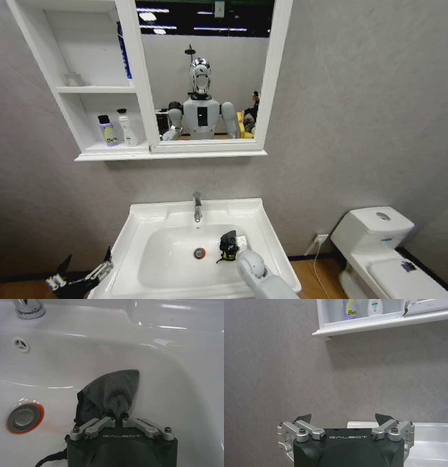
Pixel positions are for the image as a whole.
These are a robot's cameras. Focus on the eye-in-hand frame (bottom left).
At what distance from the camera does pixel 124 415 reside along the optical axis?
17.2cm

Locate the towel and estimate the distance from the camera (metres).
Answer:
(108, 395), 0.178 metres

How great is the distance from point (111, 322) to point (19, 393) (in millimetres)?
227

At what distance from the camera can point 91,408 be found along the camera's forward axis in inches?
7.62

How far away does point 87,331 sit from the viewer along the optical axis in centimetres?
21.8

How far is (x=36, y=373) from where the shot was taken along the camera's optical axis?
26.3 cm

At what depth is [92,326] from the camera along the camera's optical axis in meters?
0.226

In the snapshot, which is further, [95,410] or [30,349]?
[30,349]

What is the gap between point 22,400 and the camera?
26.8cm

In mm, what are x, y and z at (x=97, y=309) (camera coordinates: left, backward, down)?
(22, -251, -137)

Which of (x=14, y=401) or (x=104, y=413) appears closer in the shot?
(x=104, y=413)

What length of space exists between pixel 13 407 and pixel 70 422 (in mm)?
121

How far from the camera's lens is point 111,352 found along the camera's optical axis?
211 mm

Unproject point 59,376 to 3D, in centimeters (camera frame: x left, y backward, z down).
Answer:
(9.9, -26.7, -1.3)

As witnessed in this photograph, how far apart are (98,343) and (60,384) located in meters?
0.125

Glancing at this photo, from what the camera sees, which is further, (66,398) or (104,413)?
(66,398)

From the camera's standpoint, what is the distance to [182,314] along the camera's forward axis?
0.709ft

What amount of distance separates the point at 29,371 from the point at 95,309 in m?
0.172
